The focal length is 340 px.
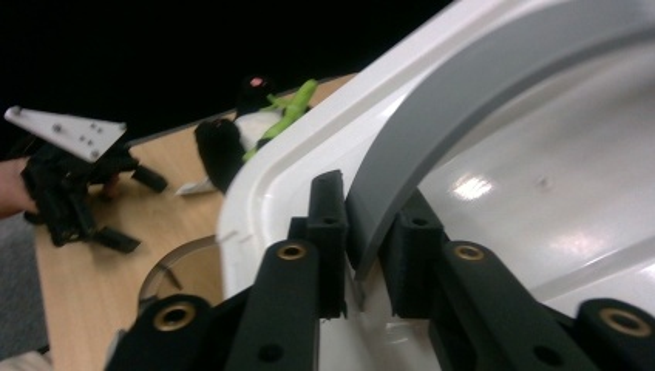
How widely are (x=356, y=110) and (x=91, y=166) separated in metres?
0.334

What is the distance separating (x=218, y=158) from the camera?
340 mm

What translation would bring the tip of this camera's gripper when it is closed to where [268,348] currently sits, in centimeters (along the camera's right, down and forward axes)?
(-1.8, 1.8, -6.3)

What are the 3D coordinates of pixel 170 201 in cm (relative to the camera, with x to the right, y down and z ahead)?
(-19.8, 2.1, 42.5)

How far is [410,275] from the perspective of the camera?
0.074 metres

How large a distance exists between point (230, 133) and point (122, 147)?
0.175 meters

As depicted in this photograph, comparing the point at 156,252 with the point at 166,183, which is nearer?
the point at 156,252

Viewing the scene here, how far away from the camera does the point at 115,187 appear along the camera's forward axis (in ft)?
1.393

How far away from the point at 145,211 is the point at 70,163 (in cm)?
10.7

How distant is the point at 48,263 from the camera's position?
356 millimetres

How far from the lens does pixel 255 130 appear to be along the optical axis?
1.219ft

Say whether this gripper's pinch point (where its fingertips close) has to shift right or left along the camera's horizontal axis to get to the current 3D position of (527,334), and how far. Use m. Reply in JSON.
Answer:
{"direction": "right", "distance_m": 0.021}

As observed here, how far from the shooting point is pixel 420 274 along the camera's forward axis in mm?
74

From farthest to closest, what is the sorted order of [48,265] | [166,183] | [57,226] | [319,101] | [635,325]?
[319,101], [166,183], [48,265], [57,226], [635,325]

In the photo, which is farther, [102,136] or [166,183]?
[166,183]

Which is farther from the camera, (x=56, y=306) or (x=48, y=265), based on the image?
(x=48, y=265)

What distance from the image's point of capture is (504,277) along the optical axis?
6.3 cm

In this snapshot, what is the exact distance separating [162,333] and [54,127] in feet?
1.118

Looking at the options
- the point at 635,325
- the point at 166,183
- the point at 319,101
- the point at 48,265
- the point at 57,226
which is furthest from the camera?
the point at 319,101

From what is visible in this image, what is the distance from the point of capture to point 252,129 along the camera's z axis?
0.374 meters

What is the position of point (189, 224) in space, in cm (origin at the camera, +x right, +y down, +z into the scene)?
(-16.3, 4.7, 39.8)

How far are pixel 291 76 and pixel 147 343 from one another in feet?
2.456

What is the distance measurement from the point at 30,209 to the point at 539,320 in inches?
17.14

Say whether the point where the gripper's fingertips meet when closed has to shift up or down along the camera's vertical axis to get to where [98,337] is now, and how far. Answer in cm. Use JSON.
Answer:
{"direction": "down", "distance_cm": 13.1}

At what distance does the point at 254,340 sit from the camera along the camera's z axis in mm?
50

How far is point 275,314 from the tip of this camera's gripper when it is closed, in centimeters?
6.2

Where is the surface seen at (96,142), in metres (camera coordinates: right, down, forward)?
(-0.225, -0.041, 0.326)
